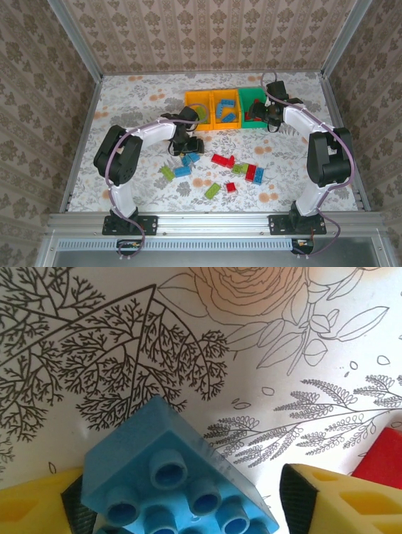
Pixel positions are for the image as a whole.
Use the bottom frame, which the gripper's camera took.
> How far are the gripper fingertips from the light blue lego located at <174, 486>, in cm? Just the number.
2.2
